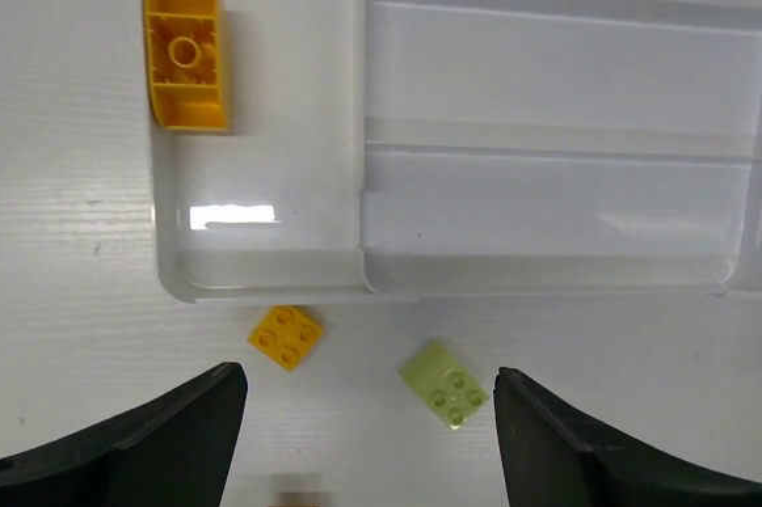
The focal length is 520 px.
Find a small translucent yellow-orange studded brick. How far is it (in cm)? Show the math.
Location: (286, 338)
Endpoints: (265, 316), (310, 352)
Size in the image = sqrt((310 - 265)^2 + (352 - 316)^2) = 58 px
Physical size: about 3.3 cm
Distance from the camera = focal length * physical size / size in the image = 520 * 3.3 / 58 = 29.6 cm
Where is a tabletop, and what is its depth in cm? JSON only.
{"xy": [68, 328], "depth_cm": 29.1}
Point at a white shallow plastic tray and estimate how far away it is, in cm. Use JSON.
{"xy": [556, 79], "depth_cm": 30.2}
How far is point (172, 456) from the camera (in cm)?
10.2
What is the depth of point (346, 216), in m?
0.30
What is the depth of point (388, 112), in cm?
29.1
